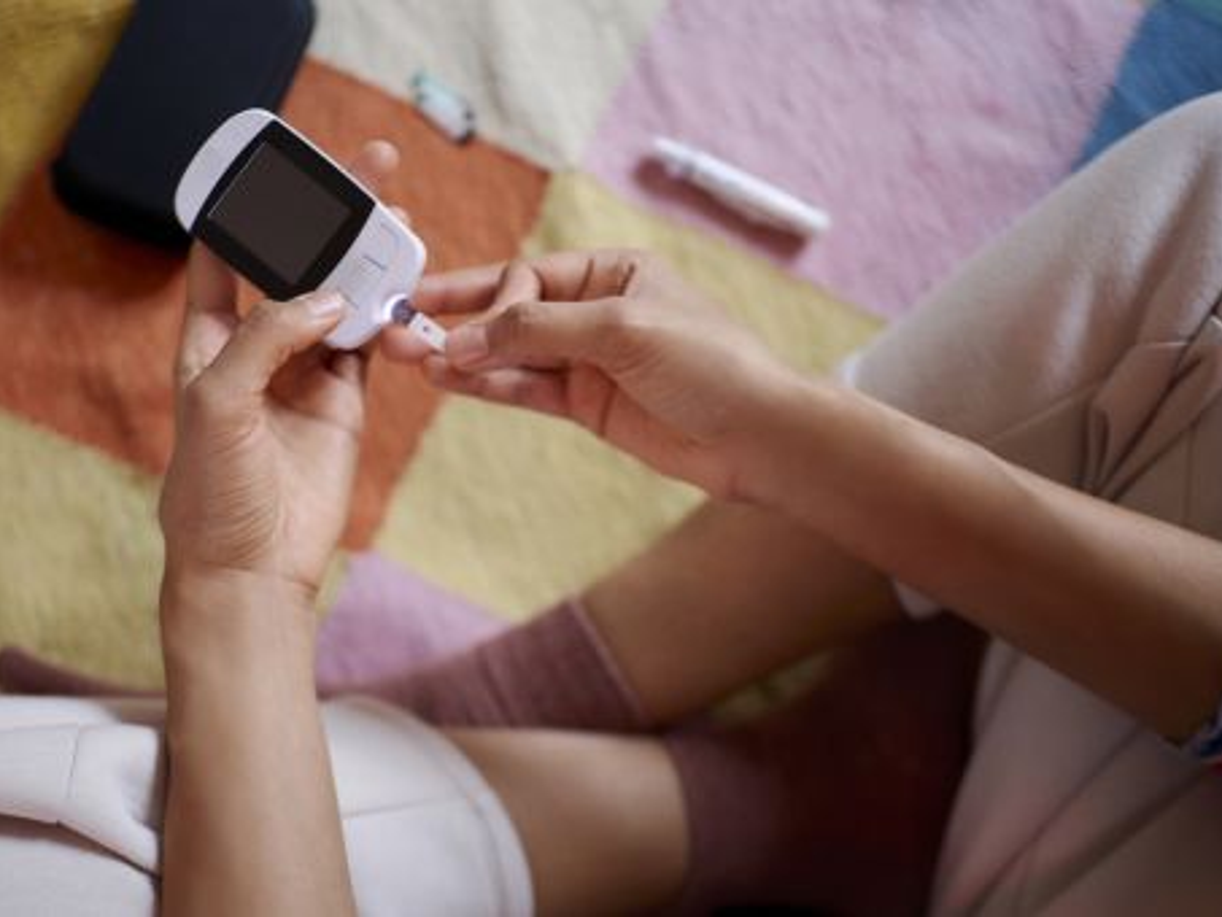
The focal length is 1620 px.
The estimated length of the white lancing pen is 10 cm.
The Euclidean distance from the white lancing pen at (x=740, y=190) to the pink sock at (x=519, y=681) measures 27 cm.
